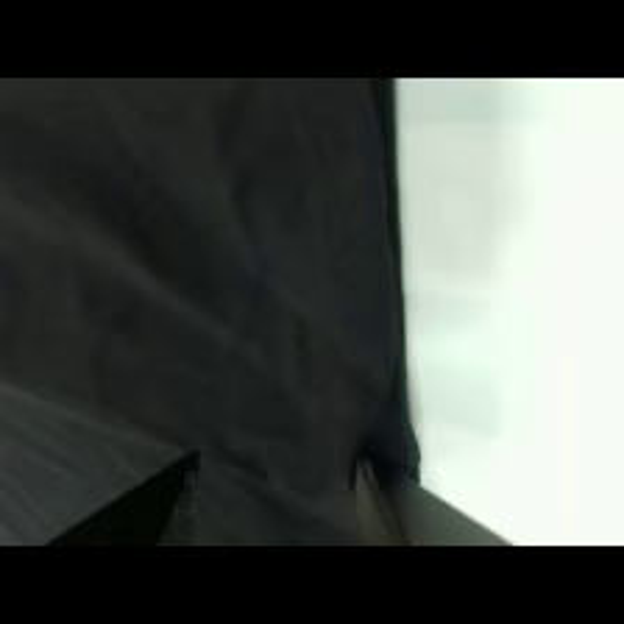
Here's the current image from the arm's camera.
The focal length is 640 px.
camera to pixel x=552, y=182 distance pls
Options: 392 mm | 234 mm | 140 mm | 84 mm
140 mm
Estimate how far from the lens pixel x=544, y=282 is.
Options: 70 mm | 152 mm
152 mm
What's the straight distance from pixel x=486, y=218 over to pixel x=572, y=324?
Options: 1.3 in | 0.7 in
1.3 in
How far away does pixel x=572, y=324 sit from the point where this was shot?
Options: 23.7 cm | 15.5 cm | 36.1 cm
15.5 cm
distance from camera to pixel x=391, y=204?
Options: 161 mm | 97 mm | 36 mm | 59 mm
161 mm
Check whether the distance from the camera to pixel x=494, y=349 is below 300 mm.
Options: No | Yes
Yes
